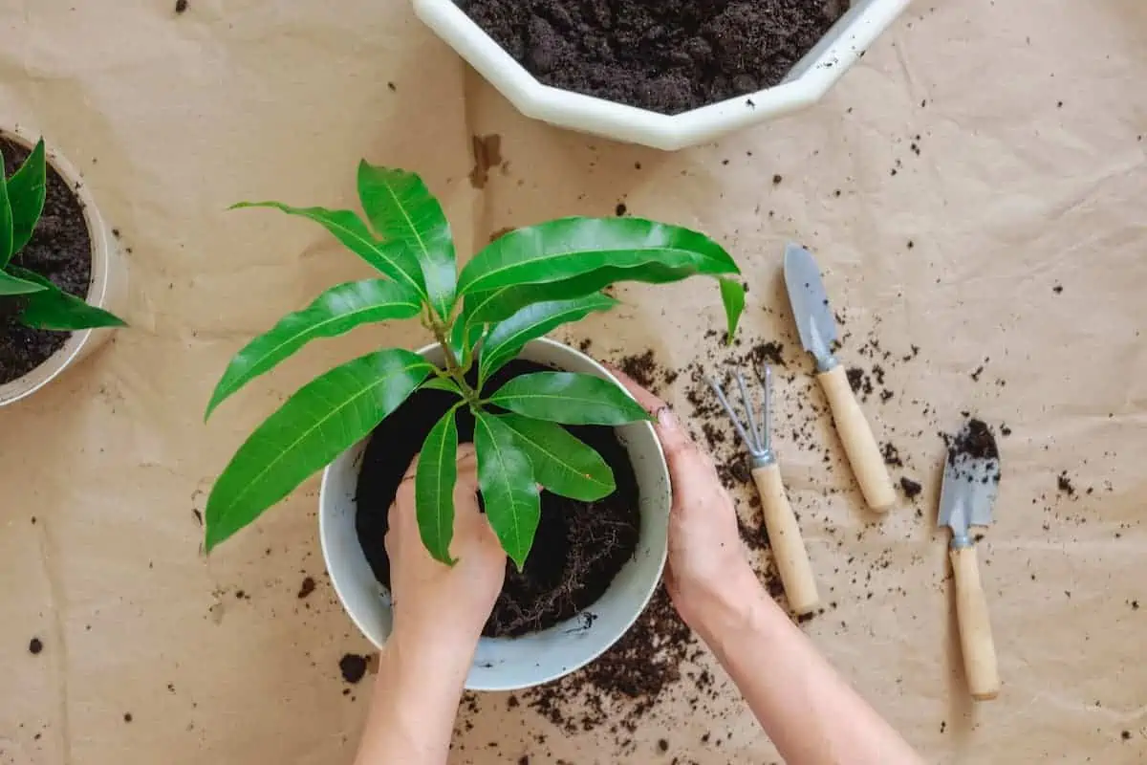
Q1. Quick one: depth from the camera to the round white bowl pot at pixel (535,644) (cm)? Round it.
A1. 86 cm.

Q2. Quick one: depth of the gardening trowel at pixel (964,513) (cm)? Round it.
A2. 97 cm.

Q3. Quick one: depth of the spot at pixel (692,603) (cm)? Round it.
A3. 90 cm.

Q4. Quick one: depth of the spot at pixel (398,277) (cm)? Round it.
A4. 69 cm.

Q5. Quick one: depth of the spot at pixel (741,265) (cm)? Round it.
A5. 97 cm.

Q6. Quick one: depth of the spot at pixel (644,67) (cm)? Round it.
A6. 90 cm.

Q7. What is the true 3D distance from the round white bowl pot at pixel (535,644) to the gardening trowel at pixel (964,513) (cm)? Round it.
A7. 33 cm.

